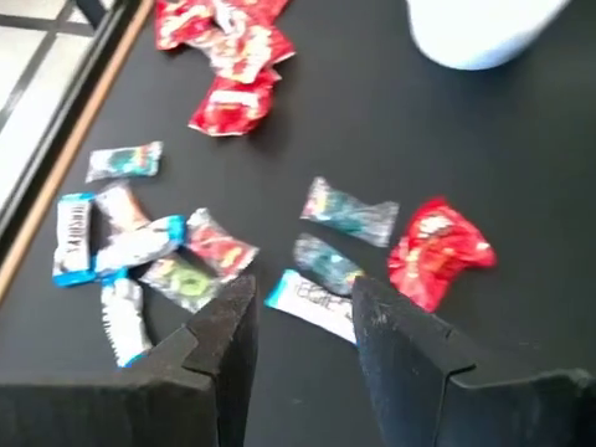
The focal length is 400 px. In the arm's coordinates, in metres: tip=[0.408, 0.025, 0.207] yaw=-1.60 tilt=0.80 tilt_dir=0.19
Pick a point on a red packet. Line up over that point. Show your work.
Red packet: at (230, 112)
Spot straight below the gripper: (350, 367)
Offset right in the image ≈ -0.095 m
Offset up in the image ≈ 0.231 m
Image right, in the arm's axes = (cos(yaw), sin(yaw)) = (cos(-1.60), sin(-1.60)) = (-0.029, -1.000)
Image up, in the arm's axes = (-sin(yaw), cos(yaw)) = (1.000, -0.029)
Move = offset right × image right + offset up × image up = -0.095 × (-0.029, -1.000) + 0.231 × (1.000, -0.029) = (0.234, 0.088) m
Goal = tip + move = (0.408, 0.025) + (0.234, 0.088) = (0.642, 0.113) m
Length of the move = √(0.234² + 0.088²) = 0.250 m
Lined up already (within 0.02 m)? 0.250 ≥ 0.02, so no
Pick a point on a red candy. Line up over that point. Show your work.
Red candy: at (442, 246)
Spot straight below the gripper: (350, 367)
Offset right in the image ≈ 0.075 m
Offset up in the image ≈ 0.083 m
Image right, in the arm's axes = (cos(yaw), sin(yaw)) = (cos(-1.60), sin(-1.60)) = (-0.029, -1.000)
Image up, in the arm's axes = (-sin(yaw), cos(yaw)) = (1.000, -0.029)
Move = offset right × image right + offset up × image up = 0.075 × (-0.029, -1.000) + 0.083 × (1.000, -0.029) = (0.081, -0.077) m
Goal = tip + move = (0.408, 0.025) + (0.081, -0.077) = (0.489, -0.052) m
Length of the move = √(0.081² + (-0.077)²) = 0.112 m
Lined up already (within 0.02 m)? 0.112 ≥ 0.02, so no
